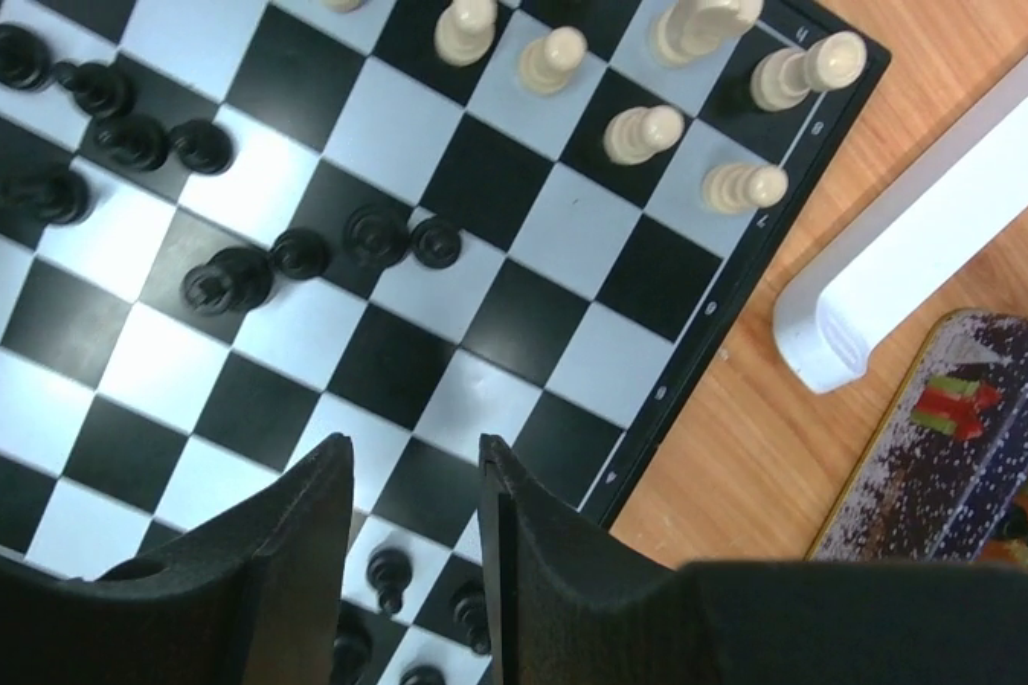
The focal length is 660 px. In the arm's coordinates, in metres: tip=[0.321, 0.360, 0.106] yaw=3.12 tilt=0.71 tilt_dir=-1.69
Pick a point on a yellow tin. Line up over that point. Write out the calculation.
Yellow tin: at (929, 458)
Where the gripper would land: (406, 391)
Error right in the picture ≈ 0.175 m
Error up in the picture ≈ -0.023 m
Picture right, in the arm's axes = (cos(yaw), sin(yaw)) = (cos(3.12), sin(3.12)) = (-1.000, 0.022)
Picture up, in the arm's axes = (-sin(yaw), cos(yaw)) = (-0.022, -1.000)
Move = error right * picture right + error up * picture up = 0.175 * (-1.000, 0.022) + (-0.023) * (-0.022, -1.000) = (-0.174, 0.027) m
Goal = tip + move = (0.321, 0.360) + (-0.174, 0.027) = (0.147, 0.387) m
Distance to move = sqrt((-0.174)^2 + 0.027^2) = 0.176 m
Lined up before the move (within 0.02 m)? 0.176 >= 0.02, so no
